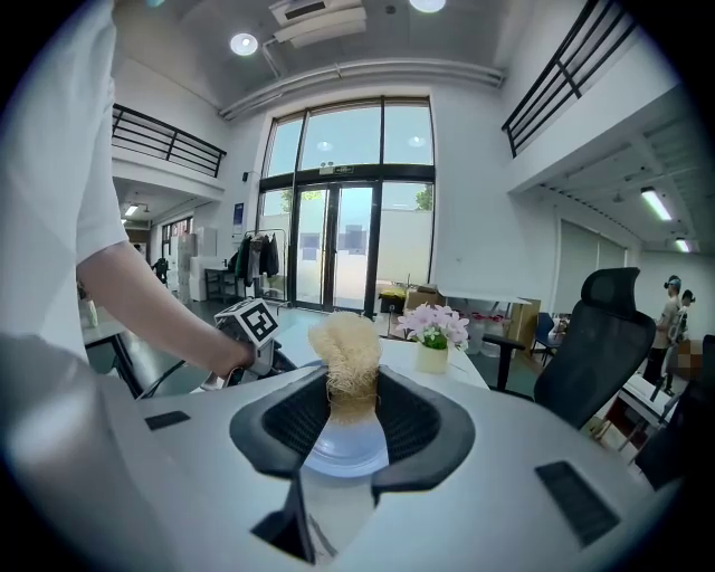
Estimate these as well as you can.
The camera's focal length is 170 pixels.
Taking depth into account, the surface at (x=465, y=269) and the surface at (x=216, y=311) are 4.27 metres apart.
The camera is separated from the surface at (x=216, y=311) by 2.59 metres.
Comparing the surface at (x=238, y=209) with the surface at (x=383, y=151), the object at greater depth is the surface at (x=238, y=209).
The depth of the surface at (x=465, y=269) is 2.23 metres.
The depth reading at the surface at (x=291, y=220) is 3.01 metres.
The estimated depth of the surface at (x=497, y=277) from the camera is 2.11 metres.
